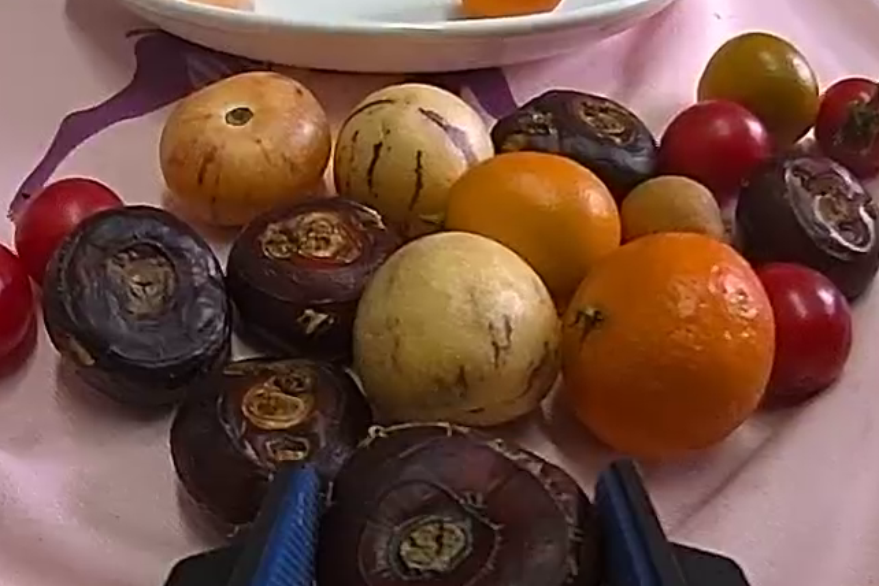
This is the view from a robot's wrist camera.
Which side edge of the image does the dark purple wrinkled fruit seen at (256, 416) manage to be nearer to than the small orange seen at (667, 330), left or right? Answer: Left.
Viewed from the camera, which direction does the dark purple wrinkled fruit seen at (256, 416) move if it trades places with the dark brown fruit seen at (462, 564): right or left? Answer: Right.
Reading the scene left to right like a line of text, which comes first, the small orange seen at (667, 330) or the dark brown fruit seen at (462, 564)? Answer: The dark brown fruit.
